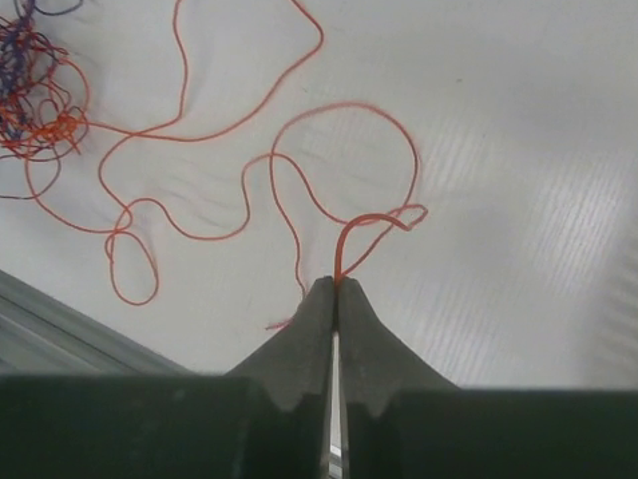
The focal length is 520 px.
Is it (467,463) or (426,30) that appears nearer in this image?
(467,463)

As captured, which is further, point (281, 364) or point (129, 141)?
point (129, 141)

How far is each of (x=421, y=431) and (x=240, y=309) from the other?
1.176 feet

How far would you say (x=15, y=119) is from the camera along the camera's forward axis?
43.3 centimetres

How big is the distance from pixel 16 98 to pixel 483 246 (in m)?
0.385

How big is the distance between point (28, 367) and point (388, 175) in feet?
1.189

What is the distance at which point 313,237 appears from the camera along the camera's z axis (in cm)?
35.4

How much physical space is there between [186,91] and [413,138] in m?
0.168

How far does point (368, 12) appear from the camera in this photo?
0.322 meters

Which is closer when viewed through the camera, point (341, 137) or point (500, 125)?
point (500, 125)

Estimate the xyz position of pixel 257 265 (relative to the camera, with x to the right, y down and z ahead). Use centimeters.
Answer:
(-4.3, 1.8, 37.2)

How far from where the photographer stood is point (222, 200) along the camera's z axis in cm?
37.5

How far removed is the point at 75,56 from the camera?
1.330ft

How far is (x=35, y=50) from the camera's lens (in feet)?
1.367

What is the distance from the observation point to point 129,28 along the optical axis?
38.5 cm

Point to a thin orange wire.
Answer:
[351, 107]

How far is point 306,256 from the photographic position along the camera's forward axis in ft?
1.173

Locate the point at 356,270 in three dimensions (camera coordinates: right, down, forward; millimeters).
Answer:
(25, 21, 346)
